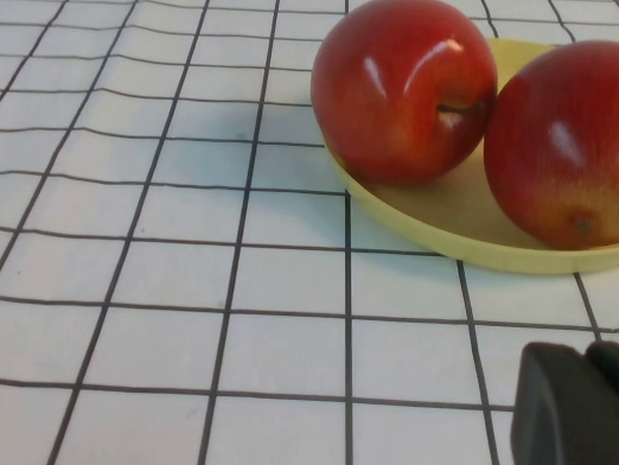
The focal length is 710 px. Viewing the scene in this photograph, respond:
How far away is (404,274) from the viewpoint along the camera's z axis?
307 mm

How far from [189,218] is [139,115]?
0.097m

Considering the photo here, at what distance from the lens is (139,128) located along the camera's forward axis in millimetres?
392

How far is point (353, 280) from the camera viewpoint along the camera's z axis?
0.305m

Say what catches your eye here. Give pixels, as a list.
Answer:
- yellow plate (461, 228)

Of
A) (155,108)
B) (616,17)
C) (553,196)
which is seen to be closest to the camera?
(553,196)

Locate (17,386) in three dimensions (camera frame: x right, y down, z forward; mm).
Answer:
(-107, 56, 262)

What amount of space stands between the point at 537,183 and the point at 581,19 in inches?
10.65

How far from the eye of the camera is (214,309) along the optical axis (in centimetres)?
29.2

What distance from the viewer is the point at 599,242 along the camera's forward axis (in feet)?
0.951

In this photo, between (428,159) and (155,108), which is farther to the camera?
(155,108)

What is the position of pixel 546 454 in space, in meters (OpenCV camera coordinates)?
(0.026, 0.025, 0.080)

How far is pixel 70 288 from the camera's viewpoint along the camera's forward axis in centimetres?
30.0

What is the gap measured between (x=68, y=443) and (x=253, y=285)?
9.6 centimetres

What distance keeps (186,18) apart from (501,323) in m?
0.321

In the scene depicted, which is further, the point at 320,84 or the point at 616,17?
the point at 616,17

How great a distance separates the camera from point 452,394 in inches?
10.25

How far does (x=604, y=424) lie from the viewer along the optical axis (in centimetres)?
8.5
